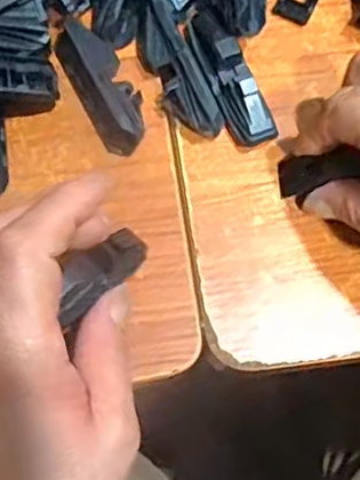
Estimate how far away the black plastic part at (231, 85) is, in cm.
34.4
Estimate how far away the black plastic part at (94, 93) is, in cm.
34.2
